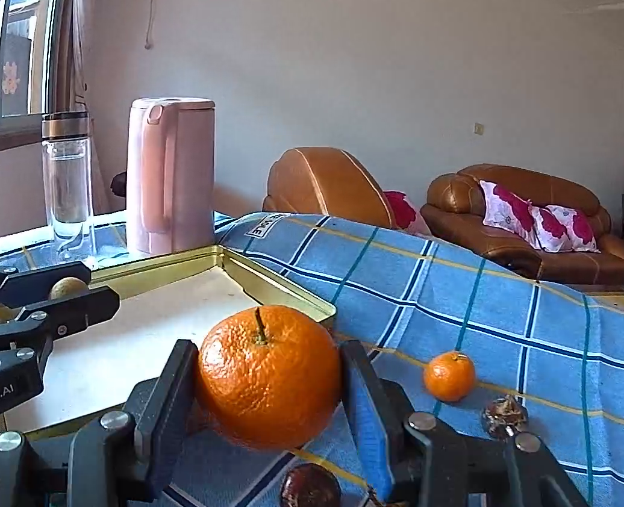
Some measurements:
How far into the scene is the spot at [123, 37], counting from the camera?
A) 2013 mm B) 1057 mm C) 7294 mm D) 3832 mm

A

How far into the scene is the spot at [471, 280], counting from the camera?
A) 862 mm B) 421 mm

B

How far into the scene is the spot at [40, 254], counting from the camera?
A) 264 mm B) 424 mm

B

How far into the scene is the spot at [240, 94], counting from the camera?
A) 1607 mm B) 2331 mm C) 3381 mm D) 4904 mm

B

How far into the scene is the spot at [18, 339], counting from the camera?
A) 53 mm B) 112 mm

B

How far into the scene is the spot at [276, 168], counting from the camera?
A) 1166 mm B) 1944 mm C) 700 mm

B

